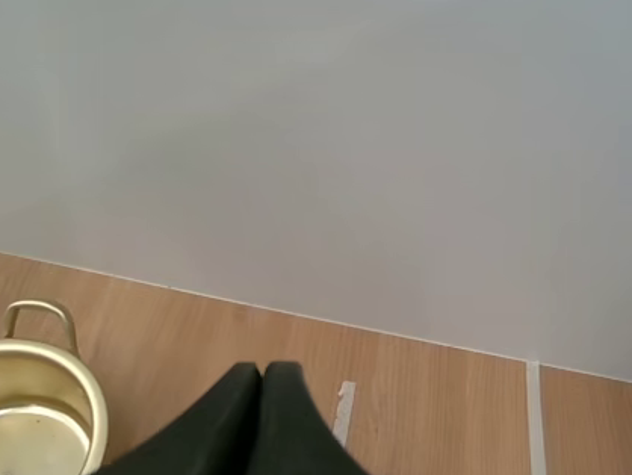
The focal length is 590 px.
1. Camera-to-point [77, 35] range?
0.370 m
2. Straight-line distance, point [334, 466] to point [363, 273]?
0.418 m
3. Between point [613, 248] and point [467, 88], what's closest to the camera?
Point [467, 88]
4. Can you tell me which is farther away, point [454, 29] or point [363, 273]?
Point [363, 273]
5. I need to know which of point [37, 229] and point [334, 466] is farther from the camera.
Point [37, 229]
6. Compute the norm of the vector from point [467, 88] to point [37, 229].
0.410 m
